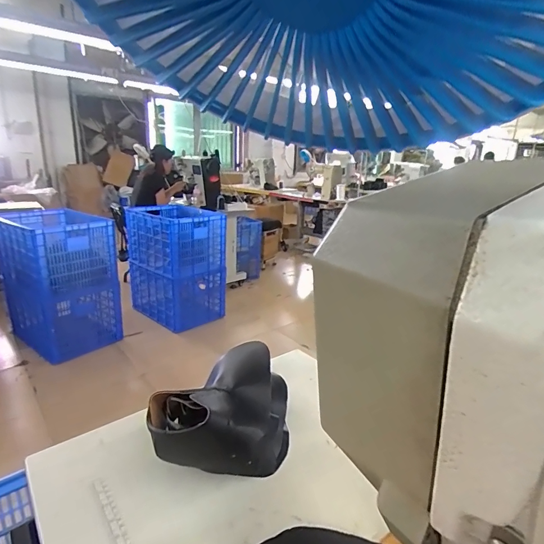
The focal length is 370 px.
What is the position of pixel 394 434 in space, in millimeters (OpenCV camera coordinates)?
(49, 64, 147)

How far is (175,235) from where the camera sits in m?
2.454

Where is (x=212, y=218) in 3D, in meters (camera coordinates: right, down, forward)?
(-0.416, -0.373, 2.588)

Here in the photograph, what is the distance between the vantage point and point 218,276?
2707 mm

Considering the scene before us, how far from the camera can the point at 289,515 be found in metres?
0.465

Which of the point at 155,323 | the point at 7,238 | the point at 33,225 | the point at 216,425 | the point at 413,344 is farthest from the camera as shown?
the point at 155,323

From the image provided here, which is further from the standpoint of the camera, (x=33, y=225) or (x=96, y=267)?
(x=96, y=267)

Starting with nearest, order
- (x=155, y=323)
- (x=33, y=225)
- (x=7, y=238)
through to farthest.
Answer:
1. (x=33, y=225)
2. (x=7, y=238)
3. (x=155, y=323)

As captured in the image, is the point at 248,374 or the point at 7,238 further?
the point at 7,238

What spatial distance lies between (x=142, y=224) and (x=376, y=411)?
2.569 meters

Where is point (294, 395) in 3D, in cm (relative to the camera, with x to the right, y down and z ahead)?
(4.1, 22.3, 66.4)

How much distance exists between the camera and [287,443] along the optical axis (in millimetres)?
577

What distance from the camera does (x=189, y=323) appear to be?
9.131ft

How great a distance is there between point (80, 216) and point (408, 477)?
8.478 feet

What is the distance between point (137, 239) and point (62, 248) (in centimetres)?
67.3

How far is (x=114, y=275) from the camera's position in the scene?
2293 mm

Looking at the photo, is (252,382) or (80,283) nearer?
(252,382)

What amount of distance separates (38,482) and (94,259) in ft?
6.039

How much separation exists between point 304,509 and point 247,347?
24.3 centimetres

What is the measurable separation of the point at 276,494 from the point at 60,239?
1942 mm

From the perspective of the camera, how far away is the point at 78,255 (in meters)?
2.086

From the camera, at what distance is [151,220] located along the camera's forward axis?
248.9cm

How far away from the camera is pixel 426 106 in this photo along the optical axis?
0.129 m
